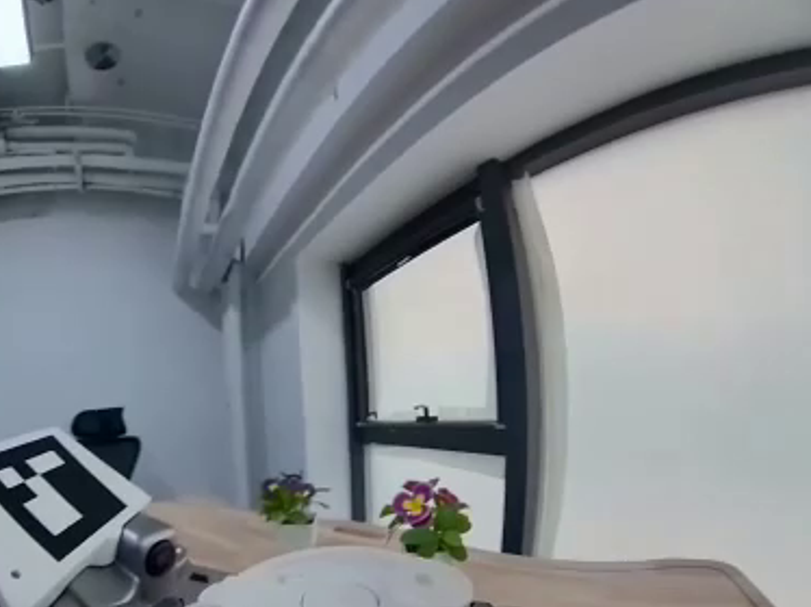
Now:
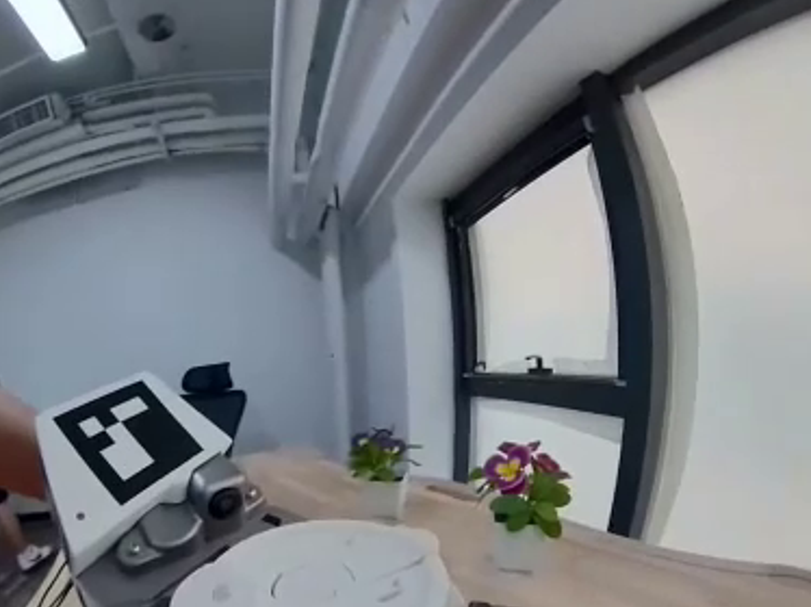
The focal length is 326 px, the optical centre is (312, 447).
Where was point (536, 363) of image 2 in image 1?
[423, 412]
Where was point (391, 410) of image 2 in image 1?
[289, 457]
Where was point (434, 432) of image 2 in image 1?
[332, 477]
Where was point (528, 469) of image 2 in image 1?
[431, 503]
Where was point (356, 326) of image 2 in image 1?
[254, 376]
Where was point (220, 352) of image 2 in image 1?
[114, 398]
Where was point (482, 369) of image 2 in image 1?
[374, 418]
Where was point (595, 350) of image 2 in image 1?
[476, 399]
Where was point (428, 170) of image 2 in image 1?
[332, 234]
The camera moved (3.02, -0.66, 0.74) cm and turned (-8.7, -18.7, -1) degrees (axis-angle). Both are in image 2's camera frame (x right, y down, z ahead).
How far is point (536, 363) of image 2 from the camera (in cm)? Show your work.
Same point in image 1: (423, 412)
Lens distortion: too large to triangulate
Depth by eye ≈ 104.7 cm
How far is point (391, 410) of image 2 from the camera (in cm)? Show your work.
Same point in image 1: (289, 457)
Lens distortion: small
Without the rotation = (289, 457) rotated by (8.7, 18.7, 1) degrees = (398, 407)
Shift in x = 398 - 391 = 7 px, too small to triangulate
Depth by eye ≈ 171.9 cm
